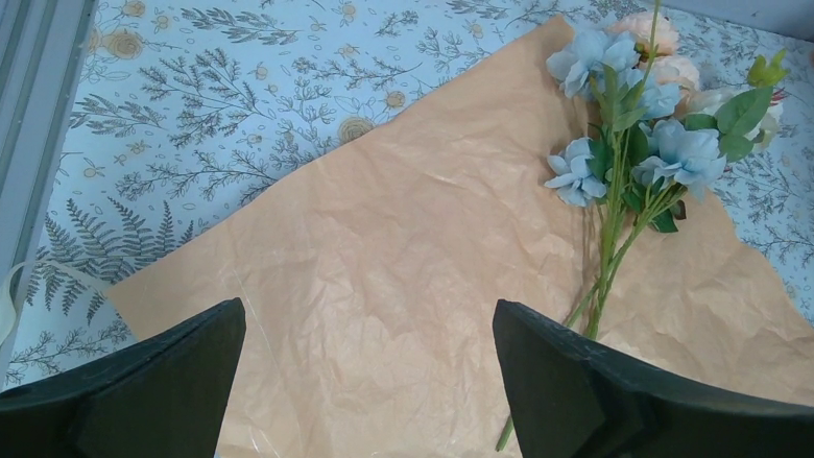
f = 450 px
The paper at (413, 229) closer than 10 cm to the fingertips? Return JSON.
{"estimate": false}
